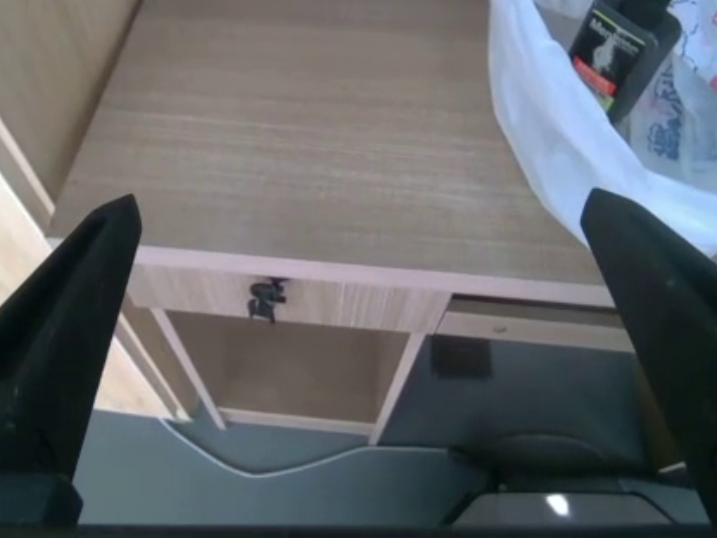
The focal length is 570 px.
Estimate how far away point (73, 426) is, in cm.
9.7
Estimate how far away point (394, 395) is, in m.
0.770
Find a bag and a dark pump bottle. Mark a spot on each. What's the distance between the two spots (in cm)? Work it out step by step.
Bag: pixel (704, 163), depth ≈ 45.2 cm
Dark pump bottle: pixel (629, 33), depth ≈ 42.0 cm
Gap in the image plane ≈ 12.0 cm
Depth gap = 45.2 - 42.0 = 3.2 cm
Total distance = √(gap in the image plane² + depth gap²) = √(12.0² + 3.2²) = 12.4 cm
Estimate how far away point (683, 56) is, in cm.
47.8
